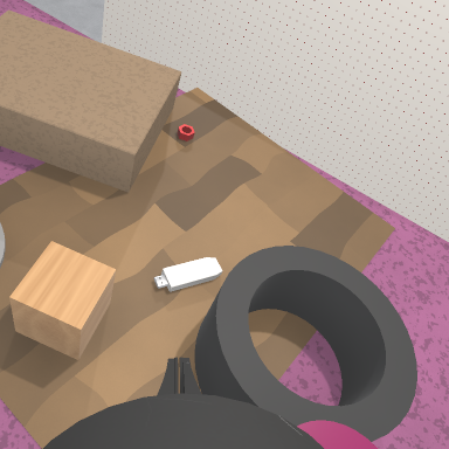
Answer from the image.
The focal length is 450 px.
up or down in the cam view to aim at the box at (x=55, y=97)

To face the box at (x=55, y=97) head-on, the arm should shift in its camera frame up.

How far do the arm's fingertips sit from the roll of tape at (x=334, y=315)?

Measured from the fingertips, the roll of tape at (x=334, y=315) is 143 mm away.

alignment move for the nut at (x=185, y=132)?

Centering the claw on the nut at (x=185, y=132) means moving it 8 mm right and 101 mm up.

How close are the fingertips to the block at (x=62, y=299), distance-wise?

The distance separating the block at (x=62, y=299) from the fingertips is 85 mm.

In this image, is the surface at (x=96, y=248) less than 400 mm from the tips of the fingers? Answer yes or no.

yes

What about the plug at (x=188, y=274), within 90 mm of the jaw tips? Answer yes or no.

no

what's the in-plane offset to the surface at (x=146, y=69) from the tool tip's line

The end effector points straight at the surface at (x=146, y=69) after shifting 24 mm left and 151 mm up.

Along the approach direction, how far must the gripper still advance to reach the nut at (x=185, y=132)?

The fingertips would draw level with the nut at (x=185, y=132) after a forward move of 239 mm.

